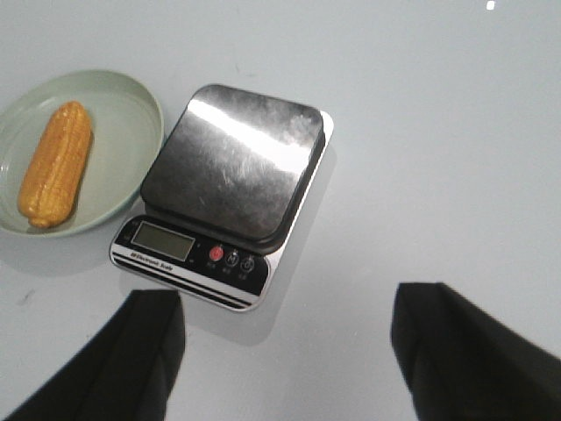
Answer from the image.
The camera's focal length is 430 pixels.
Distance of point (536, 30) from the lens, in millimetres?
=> 471
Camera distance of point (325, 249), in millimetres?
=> 381
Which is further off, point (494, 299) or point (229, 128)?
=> point (229, 128)
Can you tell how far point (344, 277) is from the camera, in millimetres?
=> 368
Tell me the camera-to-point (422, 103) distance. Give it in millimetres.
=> 443
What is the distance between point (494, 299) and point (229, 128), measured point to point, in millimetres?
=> 269
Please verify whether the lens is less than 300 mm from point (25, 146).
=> nope
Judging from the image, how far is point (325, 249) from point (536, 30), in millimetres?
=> 341
